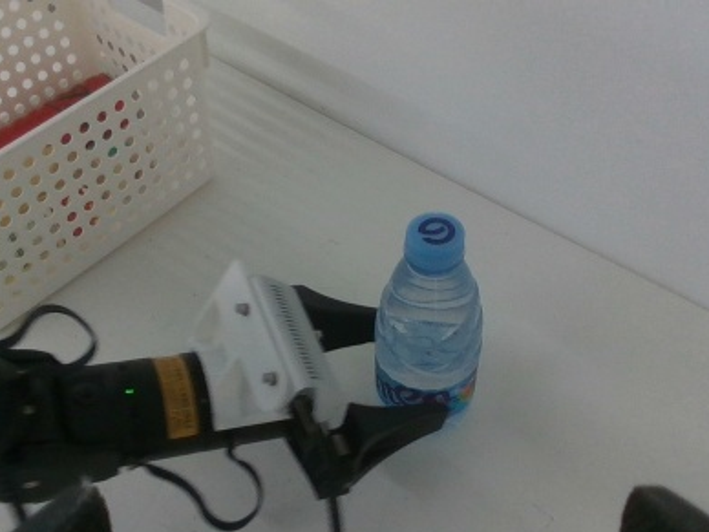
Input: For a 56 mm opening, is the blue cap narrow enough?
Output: yep
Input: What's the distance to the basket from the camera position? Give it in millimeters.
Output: 538 mm
